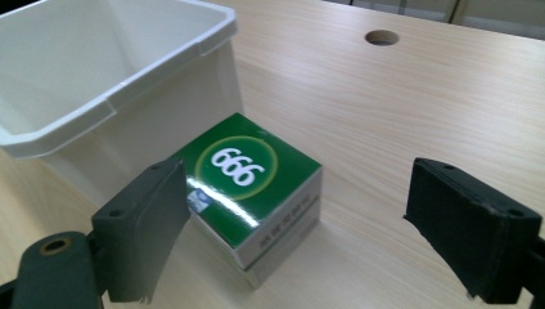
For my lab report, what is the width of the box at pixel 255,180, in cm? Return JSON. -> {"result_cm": 7.5}
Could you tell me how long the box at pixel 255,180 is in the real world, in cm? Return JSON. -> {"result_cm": 10.7}
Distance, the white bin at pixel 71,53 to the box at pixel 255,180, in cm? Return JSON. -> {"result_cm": 30.6}
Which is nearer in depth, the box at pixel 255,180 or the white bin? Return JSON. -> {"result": "box"}
